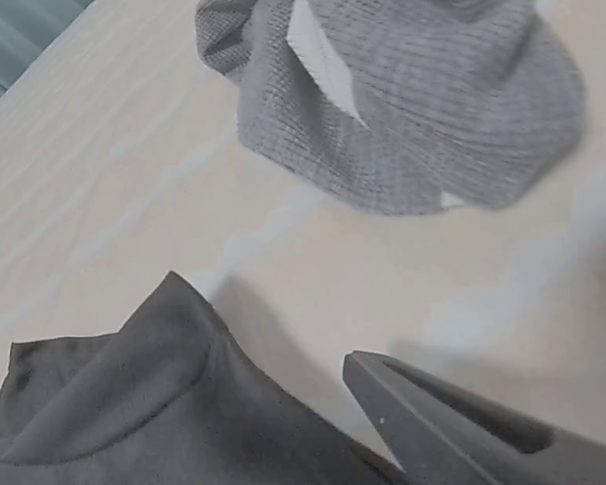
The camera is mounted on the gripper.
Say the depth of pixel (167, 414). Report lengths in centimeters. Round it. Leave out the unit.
13
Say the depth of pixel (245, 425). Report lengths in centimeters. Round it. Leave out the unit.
12
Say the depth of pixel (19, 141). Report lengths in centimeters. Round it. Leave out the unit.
46
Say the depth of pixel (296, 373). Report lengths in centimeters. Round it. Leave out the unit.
14
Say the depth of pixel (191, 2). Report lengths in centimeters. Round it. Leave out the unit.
35
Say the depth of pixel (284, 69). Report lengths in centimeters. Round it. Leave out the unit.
16
